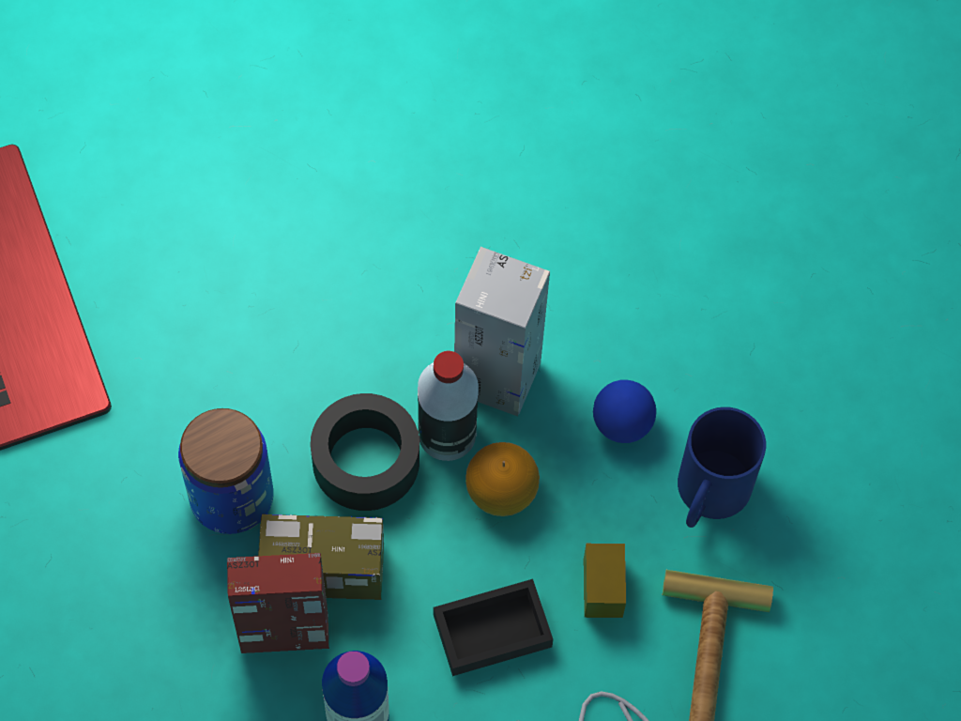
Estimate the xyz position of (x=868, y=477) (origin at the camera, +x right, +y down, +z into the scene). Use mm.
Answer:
(409, 123, 2418)

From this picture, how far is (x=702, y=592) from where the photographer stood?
7.655ft

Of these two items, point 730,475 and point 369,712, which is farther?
point 730,475

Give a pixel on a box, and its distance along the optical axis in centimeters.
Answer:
(502, 327), 226.5 centimeters

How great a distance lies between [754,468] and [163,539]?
611 millimetres

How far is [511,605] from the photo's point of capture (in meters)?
2.345

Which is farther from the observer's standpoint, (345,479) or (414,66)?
(414,66)

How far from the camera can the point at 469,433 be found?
2.377 meters

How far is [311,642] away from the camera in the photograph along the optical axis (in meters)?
2.303

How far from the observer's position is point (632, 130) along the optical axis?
102.18 inches

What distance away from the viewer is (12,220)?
251.6 centimetres

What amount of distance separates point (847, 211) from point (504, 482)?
1.740 ft

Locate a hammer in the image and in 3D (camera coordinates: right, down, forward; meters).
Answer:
(713, 627), at (0.235, 0.270, 2.316)

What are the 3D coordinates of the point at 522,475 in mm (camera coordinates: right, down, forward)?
(43, 117, 2340)

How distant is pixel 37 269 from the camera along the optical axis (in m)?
2.490

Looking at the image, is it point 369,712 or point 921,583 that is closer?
point 369,712

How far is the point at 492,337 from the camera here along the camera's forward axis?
229.4 centimetres

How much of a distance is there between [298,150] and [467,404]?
0.430 m

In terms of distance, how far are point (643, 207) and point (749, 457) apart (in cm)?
33.2
